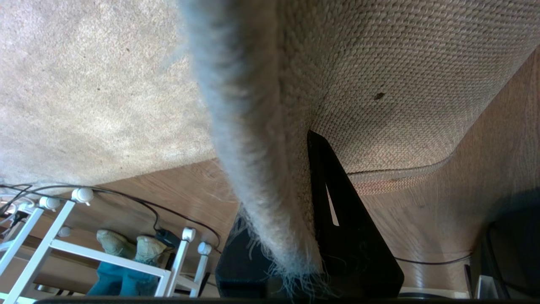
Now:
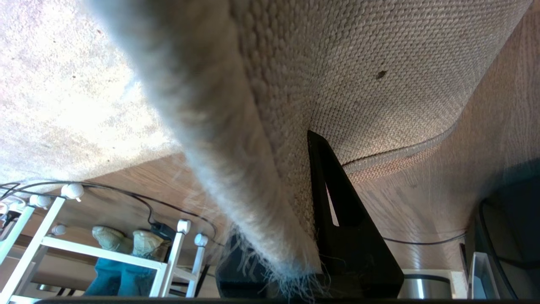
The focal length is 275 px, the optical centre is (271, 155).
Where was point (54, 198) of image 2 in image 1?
[63, 201]
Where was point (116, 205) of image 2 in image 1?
[123, 210]
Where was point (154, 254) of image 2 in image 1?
[156, 260]
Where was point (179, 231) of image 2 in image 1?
[183, 239]
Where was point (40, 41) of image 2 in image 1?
[71, 56]
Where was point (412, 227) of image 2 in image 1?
[417, 246]
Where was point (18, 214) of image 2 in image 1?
[26, 215]
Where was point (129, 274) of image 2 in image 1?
[131, 279]
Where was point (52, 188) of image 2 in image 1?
[62, 191]
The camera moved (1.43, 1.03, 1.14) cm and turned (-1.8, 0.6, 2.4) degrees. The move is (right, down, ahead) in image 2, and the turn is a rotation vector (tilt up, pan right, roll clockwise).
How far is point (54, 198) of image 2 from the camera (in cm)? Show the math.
Match in image 1: (63, 201)
Lens distortion: small
Corrected for the turn = (63, 201) rotated by (1.8, -0.6, -2.4) degrees = (61, 201)
Parallax in x = 61 - 54 = 7 px, too small to triangulate
Estimated depth: about 82.1 cm
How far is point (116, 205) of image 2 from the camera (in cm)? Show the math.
Match in image 1: (123, 210)
Lens distortion: small
Corrected for the turn = (123, 210) rotated by (1.8, -0.6, -2.4) degrees = (122, 208)
Parallax in x = 122 - 116 = 6 px, too small to triangulate
Estimated depth: about 84.5 cm
